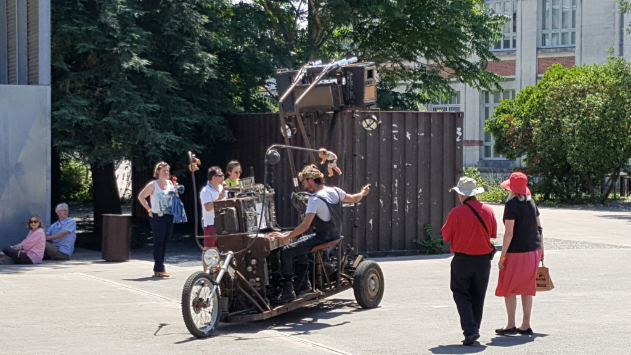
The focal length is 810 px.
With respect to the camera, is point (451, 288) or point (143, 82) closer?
point (451, 288)

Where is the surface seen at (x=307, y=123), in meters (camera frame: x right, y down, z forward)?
(-0.15, -0.96, 14.40)

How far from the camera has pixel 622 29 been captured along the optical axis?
3588 cm

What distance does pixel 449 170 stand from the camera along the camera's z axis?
49.9 feet

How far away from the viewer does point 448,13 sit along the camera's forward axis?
2019 centimetres

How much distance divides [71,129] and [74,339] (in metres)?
7.86

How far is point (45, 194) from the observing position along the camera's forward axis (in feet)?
48.3

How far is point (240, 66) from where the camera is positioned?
693 inches

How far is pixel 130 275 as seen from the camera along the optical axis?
12.3m

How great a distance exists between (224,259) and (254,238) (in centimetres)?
37

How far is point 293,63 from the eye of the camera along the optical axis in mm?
18297

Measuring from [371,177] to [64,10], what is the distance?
6601 millimetres

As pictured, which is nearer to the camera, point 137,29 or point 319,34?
point 137,29

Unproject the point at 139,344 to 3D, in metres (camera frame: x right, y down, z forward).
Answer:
(-1.66, 1.58, 7.64)

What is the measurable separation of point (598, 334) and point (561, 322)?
0.73 metres

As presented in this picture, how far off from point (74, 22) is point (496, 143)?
19182 millimetres

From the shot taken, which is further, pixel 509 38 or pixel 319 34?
pixel 509 38

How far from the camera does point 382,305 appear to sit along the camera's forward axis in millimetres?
9805

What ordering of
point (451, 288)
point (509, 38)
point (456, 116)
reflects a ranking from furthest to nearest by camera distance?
point (509, 38) > point (456, 116) > point (451, 288)

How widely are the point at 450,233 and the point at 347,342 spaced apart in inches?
57.0

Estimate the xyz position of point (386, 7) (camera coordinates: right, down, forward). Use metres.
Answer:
(1.66, -3.99, 18.97)

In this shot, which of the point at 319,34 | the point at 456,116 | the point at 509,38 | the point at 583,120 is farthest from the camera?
the point at 509,38

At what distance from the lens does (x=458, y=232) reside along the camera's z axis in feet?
25.5
